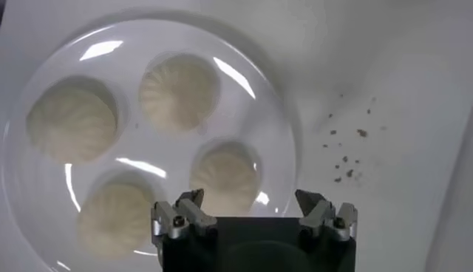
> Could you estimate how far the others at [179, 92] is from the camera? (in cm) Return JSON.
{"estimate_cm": 27.1}
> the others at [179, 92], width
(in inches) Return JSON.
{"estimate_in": 3.6}
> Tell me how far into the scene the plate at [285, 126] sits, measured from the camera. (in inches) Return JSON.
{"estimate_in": 11.3}
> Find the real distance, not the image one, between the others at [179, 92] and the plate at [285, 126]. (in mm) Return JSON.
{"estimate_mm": 128}
